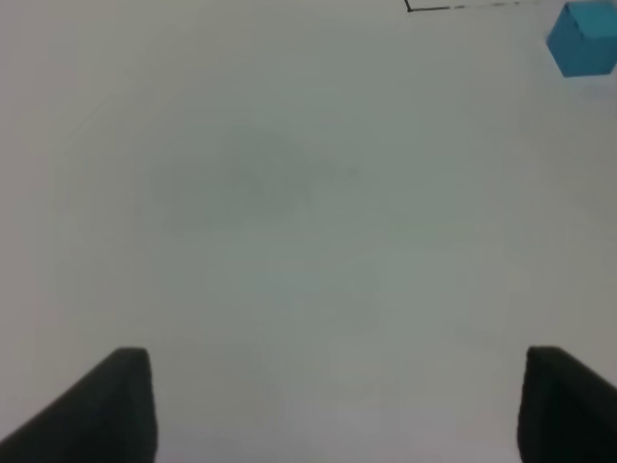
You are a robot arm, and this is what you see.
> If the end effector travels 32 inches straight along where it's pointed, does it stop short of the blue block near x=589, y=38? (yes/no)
no
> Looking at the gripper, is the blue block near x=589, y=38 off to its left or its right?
right
